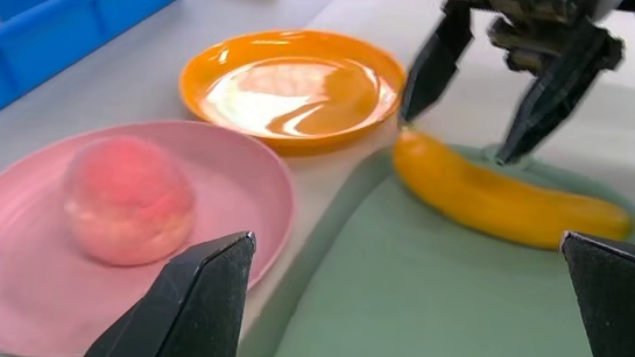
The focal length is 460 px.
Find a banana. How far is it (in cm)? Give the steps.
Location: (486, 200)
Edge pixels: (495, 236), (515, 180)
Span in pixels = √((515 − 495)² + (236 − 180)²) = 59 px
Actual span ≈ 3.6 cm
Depth = focal length × actual span / span in pixels = 460 × 3.6 / 59 = 28.1 cm
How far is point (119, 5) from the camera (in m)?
0.48
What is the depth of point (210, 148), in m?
0.33
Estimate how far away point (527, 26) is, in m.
0.26
